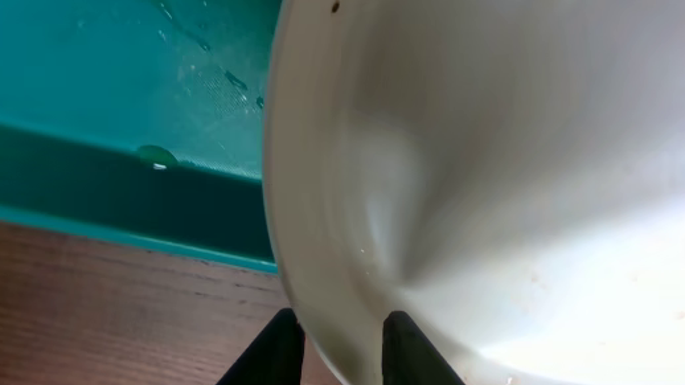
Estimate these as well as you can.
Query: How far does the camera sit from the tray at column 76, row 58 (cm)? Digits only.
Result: 8.8
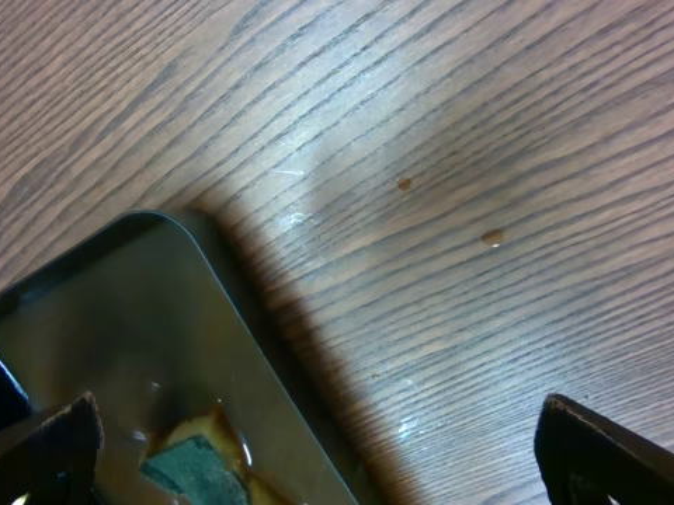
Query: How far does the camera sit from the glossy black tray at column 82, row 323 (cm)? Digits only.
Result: 25.6
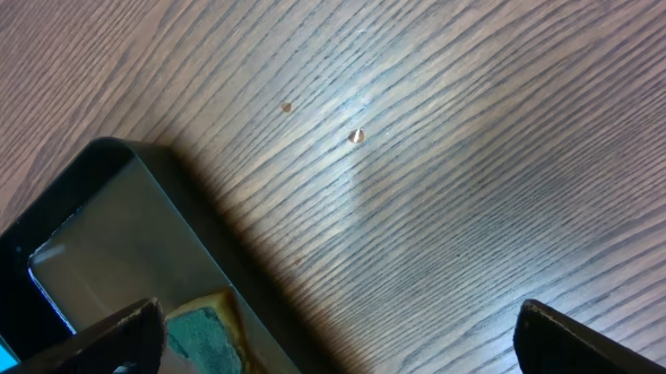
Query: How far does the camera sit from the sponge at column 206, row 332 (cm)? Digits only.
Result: 25.1
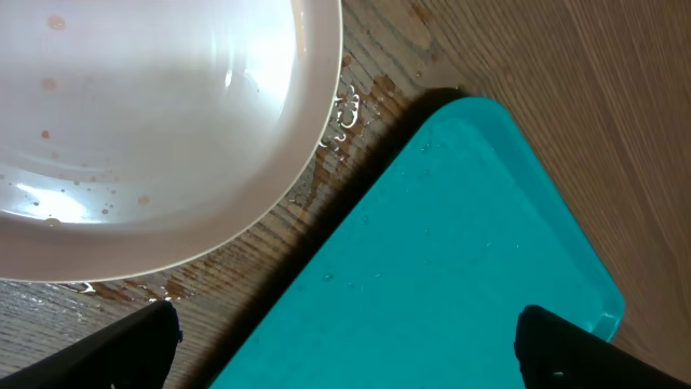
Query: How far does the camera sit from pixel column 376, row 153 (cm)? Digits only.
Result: 20.9
